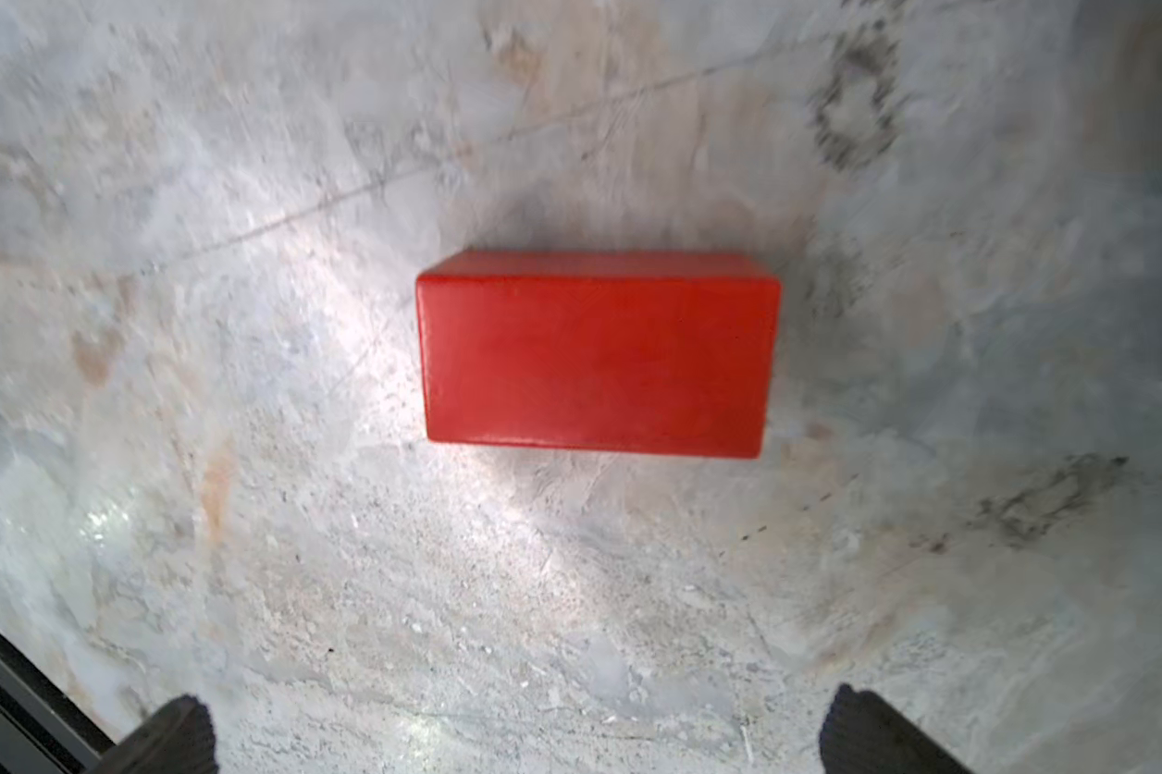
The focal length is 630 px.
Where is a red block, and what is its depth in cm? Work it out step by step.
Position in the image: (598, 353)
Opposite edges: (419, 341), (773, 357)
Span in pixels = √((773 − 419)² + (357 − 341)²) = 354 px
True span ≈ 6.0 cm
Distance from the camera = focal length × true span / span in pixels = 630 × 6.0 / 354 = 10.7 cm
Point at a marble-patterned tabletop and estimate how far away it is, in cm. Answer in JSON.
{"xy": [85, 161], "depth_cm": 13.8}
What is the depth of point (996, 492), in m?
0.133
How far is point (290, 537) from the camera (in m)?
0.161
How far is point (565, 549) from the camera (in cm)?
15.1
